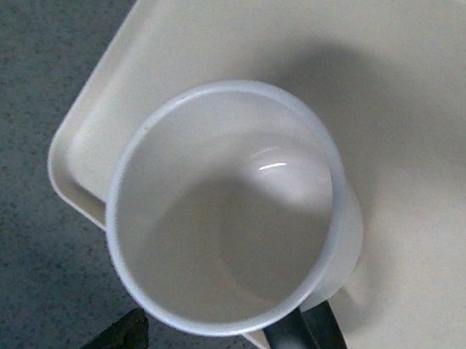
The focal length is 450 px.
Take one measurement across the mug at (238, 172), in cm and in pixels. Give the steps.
Physical size ≈ 8.9 cm
Endpoints: (224, 334), (247, 80)
Apparent size = √((247 - 224)² + (334 - 80)²) = 255 px
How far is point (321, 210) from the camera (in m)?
0.23
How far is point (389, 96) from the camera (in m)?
0.24
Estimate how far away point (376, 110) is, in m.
0.24
